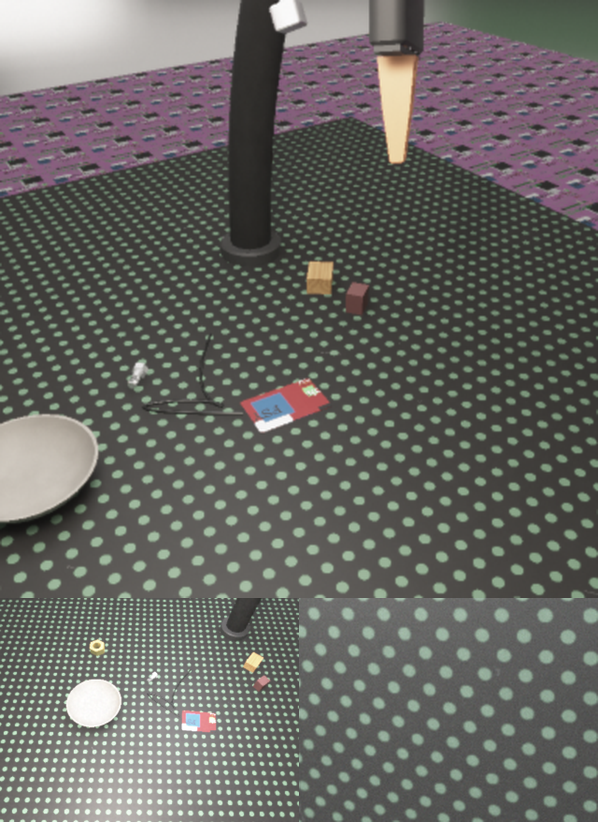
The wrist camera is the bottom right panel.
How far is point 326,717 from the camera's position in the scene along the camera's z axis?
1.567ft

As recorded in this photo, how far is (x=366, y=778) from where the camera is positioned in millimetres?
495

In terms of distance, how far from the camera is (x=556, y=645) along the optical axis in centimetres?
38.0

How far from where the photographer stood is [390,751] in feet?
1.55

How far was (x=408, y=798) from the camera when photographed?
0.49 metres

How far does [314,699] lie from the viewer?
0.47 meters
